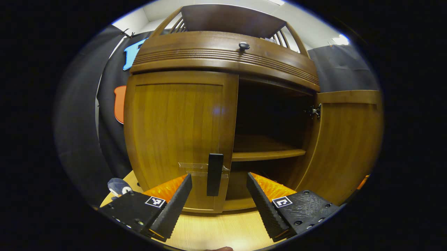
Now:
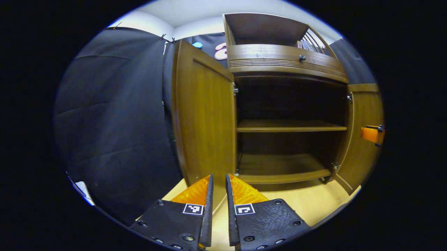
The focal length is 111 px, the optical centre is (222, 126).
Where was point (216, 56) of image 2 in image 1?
hidden
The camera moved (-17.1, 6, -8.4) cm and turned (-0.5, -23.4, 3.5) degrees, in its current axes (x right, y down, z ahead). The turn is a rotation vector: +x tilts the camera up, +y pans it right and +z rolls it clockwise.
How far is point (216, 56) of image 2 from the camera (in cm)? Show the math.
Match in image 1: hidden, so can't triangulate
Depth by eye: about 68.1 cm
